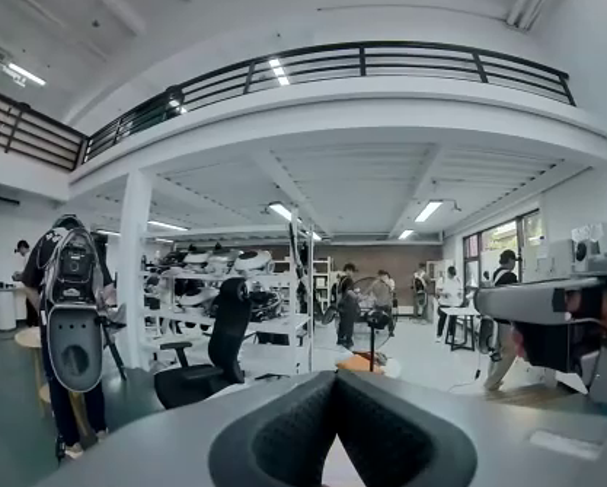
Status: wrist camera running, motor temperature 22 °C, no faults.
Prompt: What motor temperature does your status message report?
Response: 22 °C

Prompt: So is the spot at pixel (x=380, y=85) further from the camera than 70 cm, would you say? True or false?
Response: True.

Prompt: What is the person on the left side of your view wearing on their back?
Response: A backpack

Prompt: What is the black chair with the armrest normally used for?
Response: Sitting on

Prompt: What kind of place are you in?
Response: You are in a workshop-like indoor space with white walls and an upper level.

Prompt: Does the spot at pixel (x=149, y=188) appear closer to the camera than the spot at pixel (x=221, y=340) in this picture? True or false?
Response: False.

